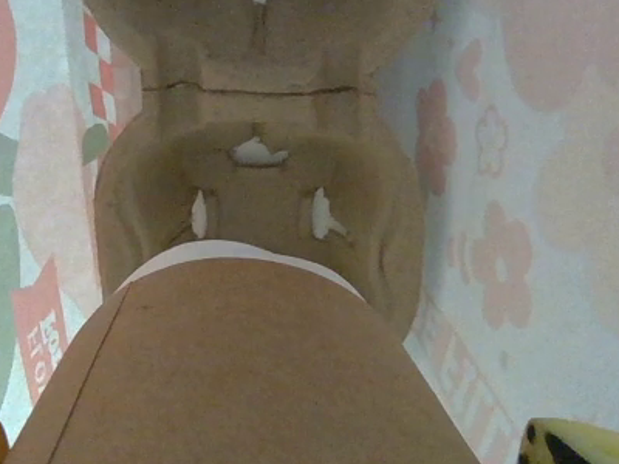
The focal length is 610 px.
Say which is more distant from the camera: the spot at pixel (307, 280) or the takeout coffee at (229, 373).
The spot at pixel (307, 280) lies farther out.
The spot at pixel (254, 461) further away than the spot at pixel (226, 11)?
No.
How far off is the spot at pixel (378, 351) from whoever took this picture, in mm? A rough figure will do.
Around 93 millimetres.
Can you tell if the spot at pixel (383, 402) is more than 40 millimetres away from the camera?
Yes.
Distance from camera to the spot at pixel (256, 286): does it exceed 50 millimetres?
Yes.
